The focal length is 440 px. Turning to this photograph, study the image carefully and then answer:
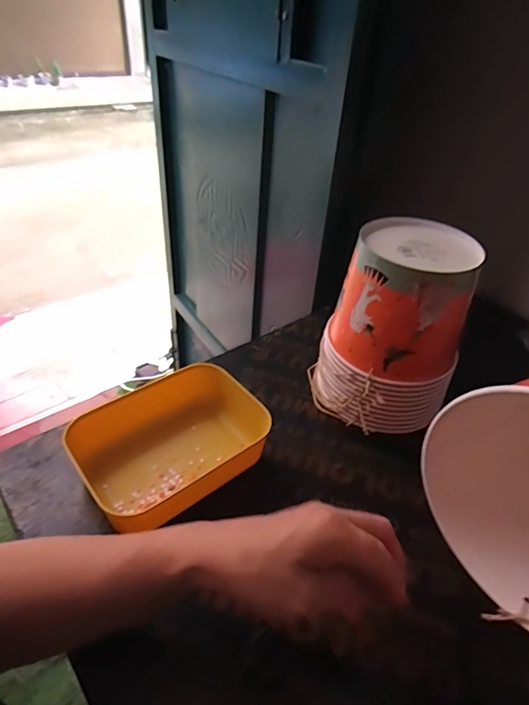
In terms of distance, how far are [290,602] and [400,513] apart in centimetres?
24.4

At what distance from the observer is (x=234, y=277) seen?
1.027 metres

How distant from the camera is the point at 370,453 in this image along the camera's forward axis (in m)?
0.515

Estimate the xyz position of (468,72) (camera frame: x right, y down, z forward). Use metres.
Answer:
(0.304, -0.418, 0.655)

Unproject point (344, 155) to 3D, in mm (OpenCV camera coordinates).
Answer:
(115, -283, 633)

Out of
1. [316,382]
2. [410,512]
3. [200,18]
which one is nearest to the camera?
[410,512]

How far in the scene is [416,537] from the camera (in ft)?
1.436

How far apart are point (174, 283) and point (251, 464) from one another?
3.330 feet

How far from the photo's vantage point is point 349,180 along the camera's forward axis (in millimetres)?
669

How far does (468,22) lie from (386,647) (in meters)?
0.774

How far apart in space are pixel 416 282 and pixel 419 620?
0.303 m

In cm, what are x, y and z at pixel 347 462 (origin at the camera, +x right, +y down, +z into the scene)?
(9.4, 12.5, 50.4)

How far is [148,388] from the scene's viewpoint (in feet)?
1.649

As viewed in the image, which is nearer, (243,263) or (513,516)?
(513,516)

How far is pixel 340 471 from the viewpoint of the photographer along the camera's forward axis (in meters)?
0.496

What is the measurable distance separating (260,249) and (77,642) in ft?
2.401

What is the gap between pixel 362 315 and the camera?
1.573 feet

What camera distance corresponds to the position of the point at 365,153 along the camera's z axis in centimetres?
65.9

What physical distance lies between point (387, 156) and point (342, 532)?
0.609 metres

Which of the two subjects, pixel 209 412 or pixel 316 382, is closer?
pixel 209 412

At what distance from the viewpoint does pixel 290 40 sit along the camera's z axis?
648mm

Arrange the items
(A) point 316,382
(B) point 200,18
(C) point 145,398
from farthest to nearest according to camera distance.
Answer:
(B) point 200,18, (A) point 316,382, (C) point 145,398

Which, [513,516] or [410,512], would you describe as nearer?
[513,516]
